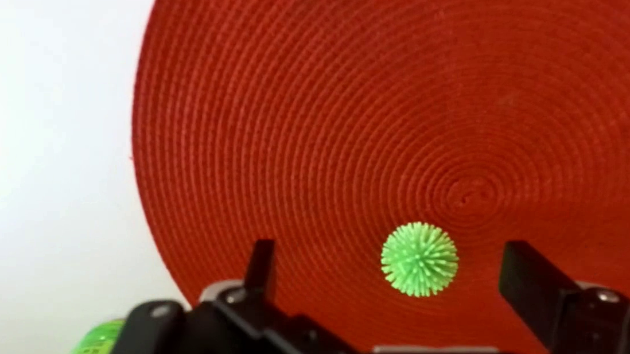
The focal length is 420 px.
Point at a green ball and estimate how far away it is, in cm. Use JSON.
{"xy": [417, 251], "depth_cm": 20.8}
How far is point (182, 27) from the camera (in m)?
0.207
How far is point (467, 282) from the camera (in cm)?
25.0
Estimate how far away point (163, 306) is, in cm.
10.8
